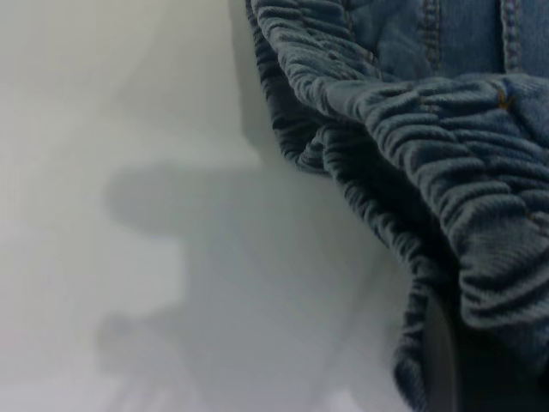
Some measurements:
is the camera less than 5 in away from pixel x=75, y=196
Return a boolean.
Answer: false
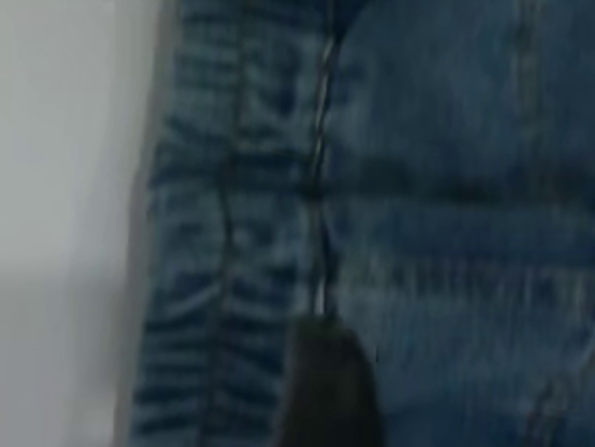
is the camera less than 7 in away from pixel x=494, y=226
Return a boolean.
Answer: false
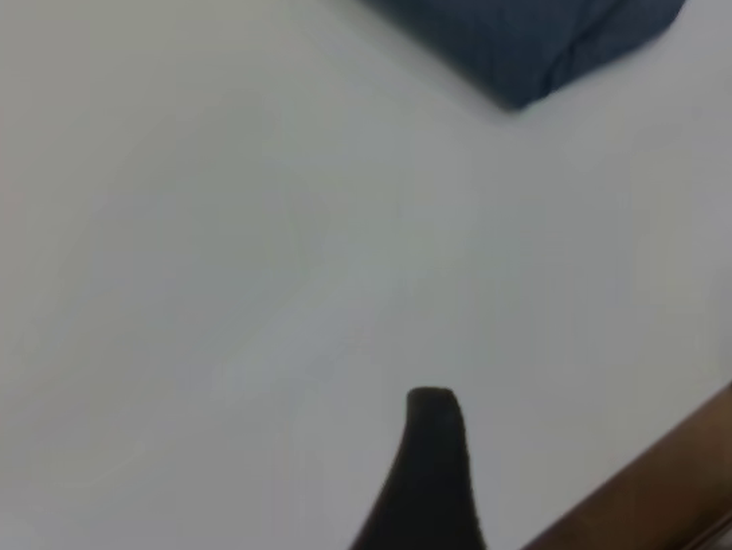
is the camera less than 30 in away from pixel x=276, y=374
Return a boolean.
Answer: true
